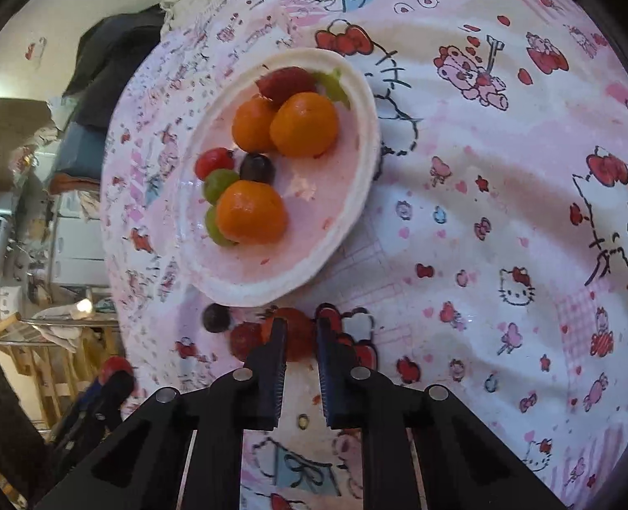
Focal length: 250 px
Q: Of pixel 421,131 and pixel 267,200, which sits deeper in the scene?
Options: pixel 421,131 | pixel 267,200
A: pixel 267,200
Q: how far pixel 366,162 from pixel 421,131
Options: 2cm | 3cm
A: 3cm
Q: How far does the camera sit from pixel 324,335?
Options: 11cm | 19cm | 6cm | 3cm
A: 11cm
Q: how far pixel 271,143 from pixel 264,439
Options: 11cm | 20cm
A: 20cm
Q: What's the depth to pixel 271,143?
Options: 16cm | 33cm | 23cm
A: 16cm
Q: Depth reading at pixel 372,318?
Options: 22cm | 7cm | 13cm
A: 13cm
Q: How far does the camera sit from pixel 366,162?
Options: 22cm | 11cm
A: 11cm
